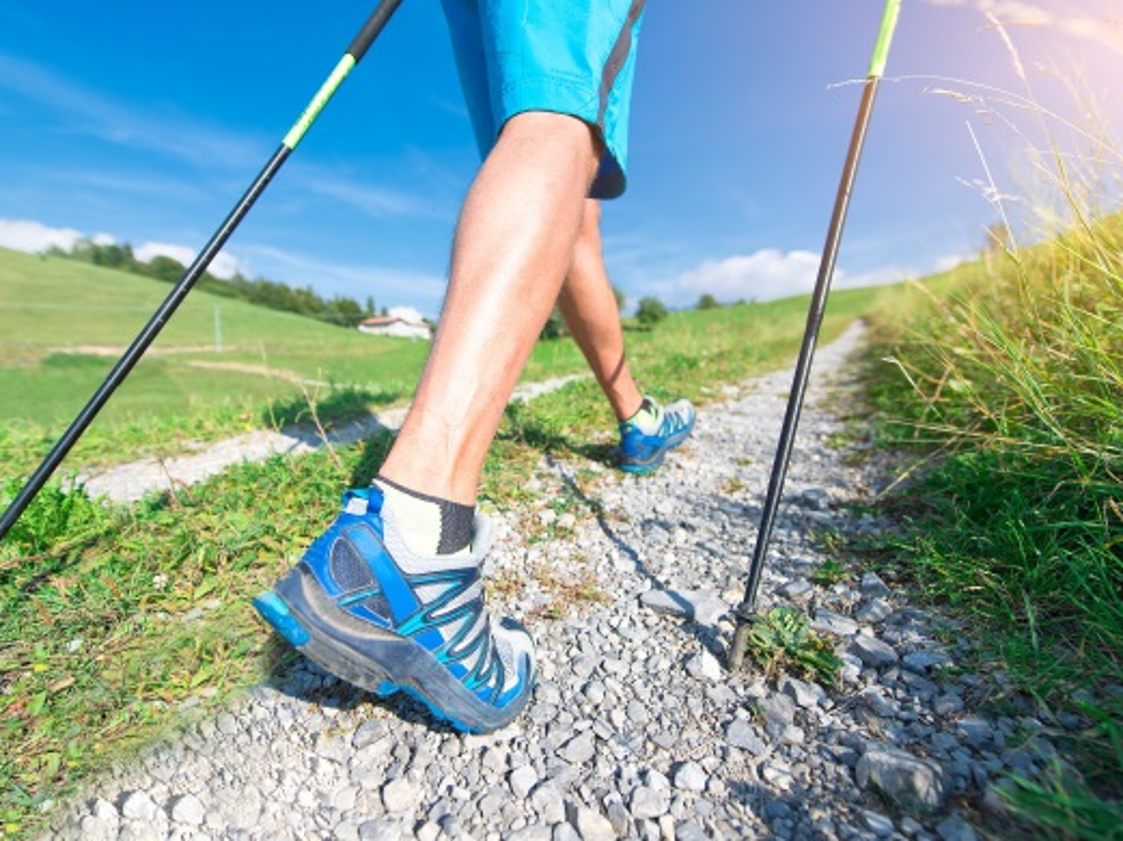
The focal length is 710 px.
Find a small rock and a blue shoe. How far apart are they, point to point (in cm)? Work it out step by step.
Small rock: pixel (902, 779), depth: about 62.5 cm
Blue shoe: pixel (404, 619), depth: about 70.9 cm
Offset across the image: about 46.8 cm
Depth offset = 70.9 - 62.5 = 8.4 cm
Straight-line distance = sqrt(offset across the image^2 + depth offset^2) = sqrt(46.8^2 + 8.4^2) = 47.5 cm
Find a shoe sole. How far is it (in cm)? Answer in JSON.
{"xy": [371, 656], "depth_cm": 70.2}
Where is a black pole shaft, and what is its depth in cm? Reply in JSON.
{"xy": [800, 376], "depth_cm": 86.5}
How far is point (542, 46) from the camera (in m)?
0.81
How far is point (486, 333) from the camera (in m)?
0.74
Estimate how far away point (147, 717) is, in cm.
76.5
